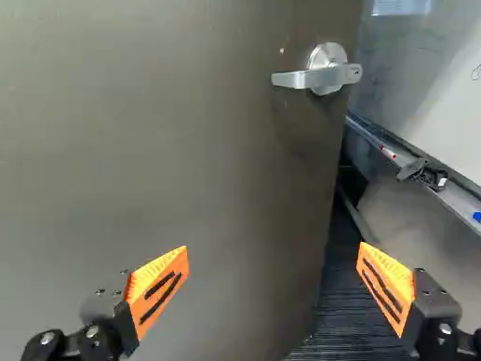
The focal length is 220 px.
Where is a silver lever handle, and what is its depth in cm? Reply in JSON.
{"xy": [330, 71], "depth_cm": 33.4}
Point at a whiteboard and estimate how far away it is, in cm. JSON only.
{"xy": [459, 52], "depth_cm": 62.3}
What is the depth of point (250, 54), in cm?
33.0
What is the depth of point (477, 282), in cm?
69.5
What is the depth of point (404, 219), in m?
1.114
